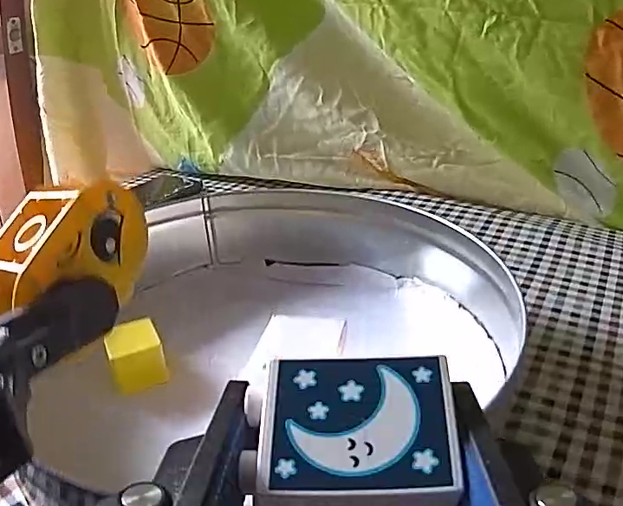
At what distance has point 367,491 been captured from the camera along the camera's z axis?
0.088 meters

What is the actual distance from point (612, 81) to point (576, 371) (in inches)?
9.97

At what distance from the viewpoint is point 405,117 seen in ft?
1.632

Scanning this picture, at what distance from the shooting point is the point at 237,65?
0.544 m

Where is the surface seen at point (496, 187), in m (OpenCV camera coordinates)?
(0.178, -0.064, 0.490)

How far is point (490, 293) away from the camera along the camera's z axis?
0.268m

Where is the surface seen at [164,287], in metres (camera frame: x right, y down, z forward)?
(-0.105, 0.024, 0.369)

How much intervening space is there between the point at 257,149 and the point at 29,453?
49.6 centimetres

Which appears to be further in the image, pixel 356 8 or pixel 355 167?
pixel 355 167

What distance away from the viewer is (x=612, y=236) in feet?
1.417

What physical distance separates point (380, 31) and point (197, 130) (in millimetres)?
233

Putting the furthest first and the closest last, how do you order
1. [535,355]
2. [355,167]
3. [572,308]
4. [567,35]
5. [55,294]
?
1. [355,167]
2. [567,35]
3. [572,308]
4. [535,355]
5. [55,294]

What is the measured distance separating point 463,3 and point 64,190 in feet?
1.228

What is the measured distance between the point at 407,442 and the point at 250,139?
1.655 ft

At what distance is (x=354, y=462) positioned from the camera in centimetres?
9.2

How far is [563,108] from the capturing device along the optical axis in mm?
410

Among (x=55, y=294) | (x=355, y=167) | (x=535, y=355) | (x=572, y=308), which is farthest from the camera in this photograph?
(x=355, y=167)

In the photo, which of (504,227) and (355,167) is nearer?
(504,227)

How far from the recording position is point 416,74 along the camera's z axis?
46.7cm

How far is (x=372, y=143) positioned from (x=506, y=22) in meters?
0.183

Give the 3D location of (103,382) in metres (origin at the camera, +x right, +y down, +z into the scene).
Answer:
(-0.117, 0.072, 0.277)

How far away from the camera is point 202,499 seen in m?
0.078

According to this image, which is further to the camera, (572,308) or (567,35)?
(567,35)
